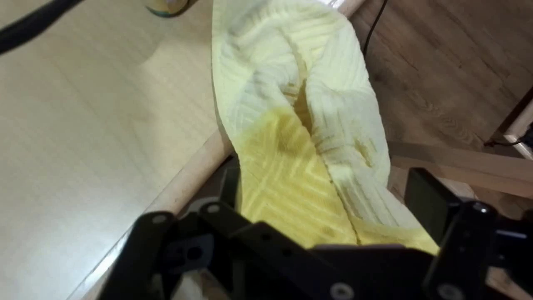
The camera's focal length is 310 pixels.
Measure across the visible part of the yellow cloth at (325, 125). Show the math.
Real size ≈ 14.0 cm
Edge pixels: (239, 159), (377, 105)
Size in pixels = √((377 - 239)² + (159 - 105)²) = 148 px
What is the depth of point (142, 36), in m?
0.297
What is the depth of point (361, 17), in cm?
111.5
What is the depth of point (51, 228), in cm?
28.8
